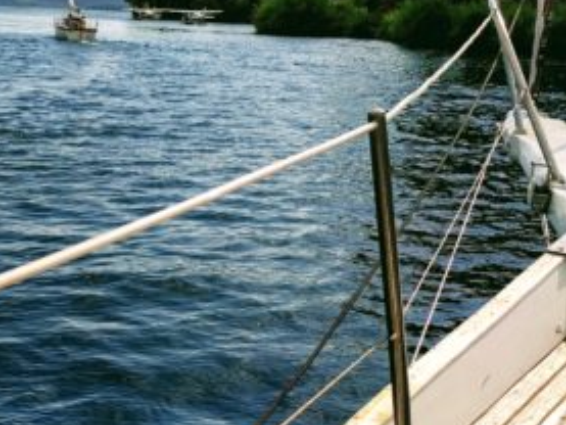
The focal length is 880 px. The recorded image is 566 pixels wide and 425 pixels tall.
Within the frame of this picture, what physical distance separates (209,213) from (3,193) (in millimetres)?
3261

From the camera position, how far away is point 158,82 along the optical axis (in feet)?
106

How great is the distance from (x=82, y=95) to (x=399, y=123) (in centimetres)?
992

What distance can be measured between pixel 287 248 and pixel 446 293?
2.00 meters

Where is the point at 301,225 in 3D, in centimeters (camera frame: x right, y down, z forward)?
(22, 17, 1225)

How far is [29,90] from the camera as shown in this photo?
2765cm

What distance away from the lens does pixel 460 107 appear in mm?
26706

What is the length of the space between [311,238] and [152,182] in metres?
3.97

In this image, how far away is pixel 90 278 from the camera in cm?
947

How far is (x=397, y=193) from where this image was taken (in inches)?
581

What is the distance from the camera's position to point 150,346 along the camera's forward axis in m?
7.71

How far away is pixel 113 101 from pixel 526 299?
2281 cm

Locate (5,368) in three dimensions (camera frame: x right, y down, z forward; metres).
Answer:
(-2.24, 1.28, 6.97)

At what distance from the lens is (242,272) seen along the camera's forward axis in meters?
9.97

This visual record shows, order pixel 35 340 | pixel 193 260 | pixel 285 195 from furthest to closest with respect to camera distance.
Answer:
pixel 285 195 → pixel 193 260 → pixel 35 340

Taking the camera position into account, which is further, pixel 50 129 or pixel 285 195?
pixel 50 129

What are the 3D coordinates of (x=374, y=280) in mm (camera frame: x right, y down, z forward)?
(977, 745, 10221)

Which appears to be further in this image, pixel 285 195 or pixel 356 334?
pixel 285 195

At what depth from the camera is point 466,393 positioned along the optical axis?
3805 mm

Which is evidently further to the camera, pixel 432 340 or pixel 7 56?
pixel 7 56

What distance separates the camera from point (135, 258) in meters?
10.3

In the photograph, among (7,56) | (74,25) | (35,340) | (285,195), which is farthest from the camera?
(74,25)

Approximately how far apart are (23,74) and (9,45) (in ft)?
70.8
